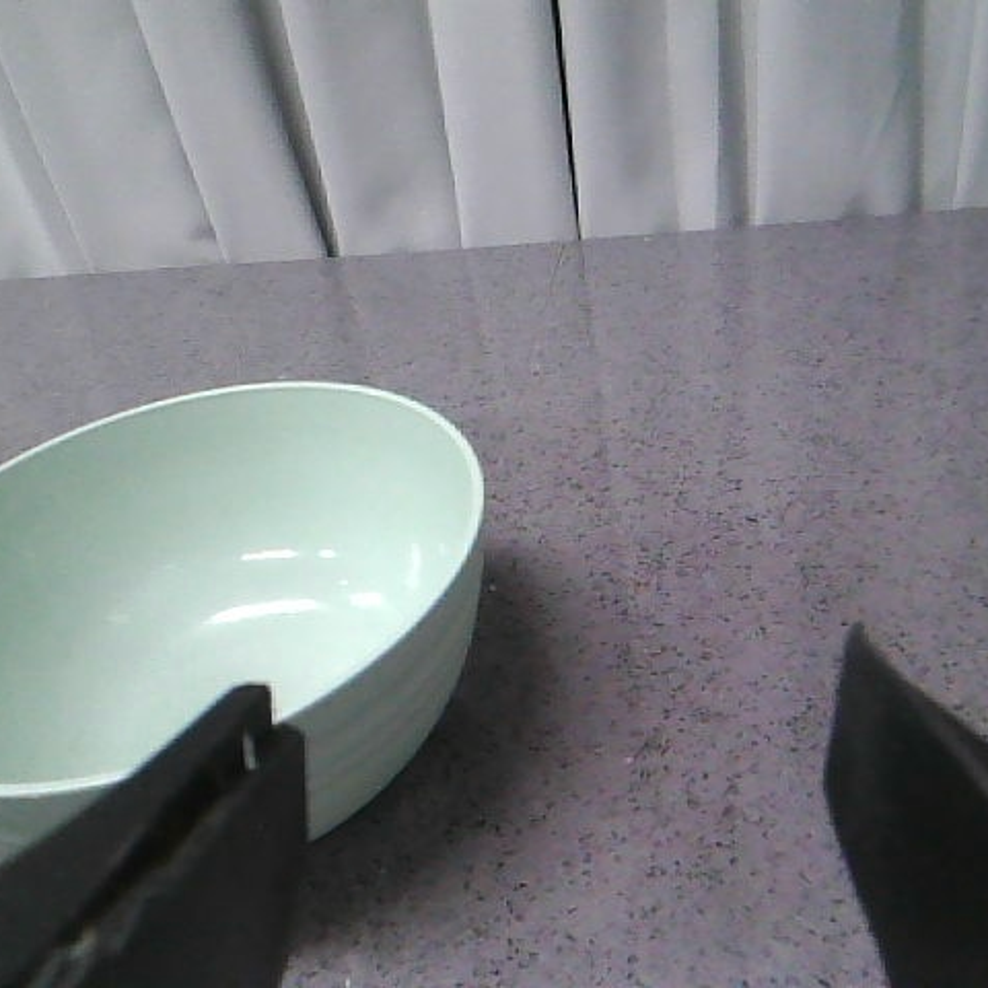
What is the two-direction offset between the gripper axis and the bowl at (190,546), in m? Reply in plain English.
The gripper should go 0.145 metres left and 0.101 metres down.

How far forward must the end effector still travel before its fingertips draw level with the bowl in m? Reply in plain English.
About 0.273 metres.

